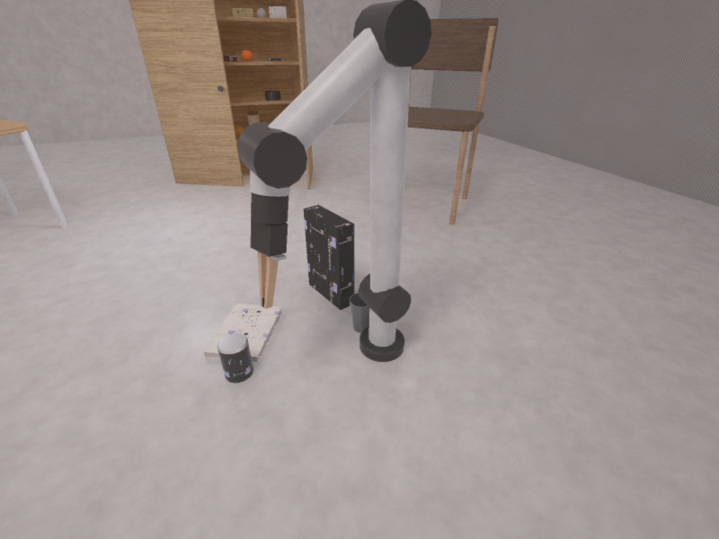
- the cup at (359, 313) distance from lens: 1.068m
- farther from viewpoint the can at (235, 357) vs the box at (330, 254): the box
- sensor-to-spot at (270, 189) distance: 0.670m
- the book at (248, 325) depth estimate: 1.110m
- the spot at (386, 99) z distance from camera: 0.687m
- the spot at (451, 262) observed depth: 1.480m
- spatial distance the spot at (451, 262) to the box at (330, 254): 0.571m
